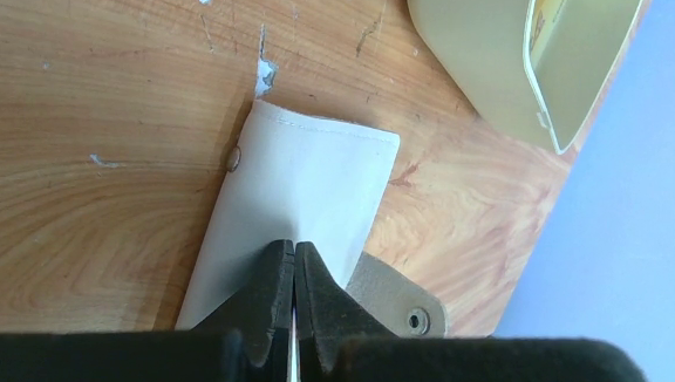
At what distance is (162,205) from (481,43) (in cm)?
10.2

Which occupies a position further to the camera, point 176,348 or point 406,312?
point 406,312

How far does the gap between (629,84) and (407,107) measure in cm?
62.5

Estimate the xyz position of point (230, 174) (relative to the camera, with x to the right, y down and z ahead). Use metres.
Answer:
(-0.028, -0.004, 0.128)

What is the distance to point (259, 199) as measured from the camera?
13.3cm

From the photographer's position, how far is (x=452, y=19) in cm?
15.2

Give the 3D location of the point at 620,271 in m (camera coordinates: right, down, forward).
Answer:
(0.375, 0.107, 0.702)

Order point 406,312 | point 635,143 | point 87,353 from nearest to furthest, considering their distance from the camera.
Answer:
point 87,353, point 406,312, point 635,143

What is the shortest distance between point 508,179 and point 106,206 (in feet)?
1.131

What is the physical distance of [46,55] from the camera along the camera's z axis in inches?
3.19

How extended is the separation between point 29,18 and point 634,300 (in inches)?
30.54

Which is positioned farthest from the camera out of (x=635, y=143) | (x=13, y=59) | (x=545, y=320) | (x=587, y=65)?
(x=545, y=320)

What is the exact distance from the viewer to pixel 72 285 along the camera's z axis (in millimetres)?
105

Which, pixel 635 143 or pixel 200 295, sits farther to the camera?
pixel 635 143

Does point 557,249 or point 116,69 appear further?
point 557,249

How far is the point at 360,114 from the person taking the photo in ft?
0.574

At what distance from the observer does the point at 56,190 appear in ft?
0.304

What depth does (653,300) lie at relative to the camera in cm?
68.3

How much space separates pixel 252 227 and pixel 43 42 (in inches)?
2.73

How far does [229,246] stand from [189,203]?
16 mm

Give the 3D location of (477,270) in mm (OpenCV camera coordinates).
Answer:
(118, 68, 443)

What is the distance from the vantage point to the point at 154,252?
4.76 inches

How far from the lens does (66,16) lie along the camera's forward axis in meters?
0.081
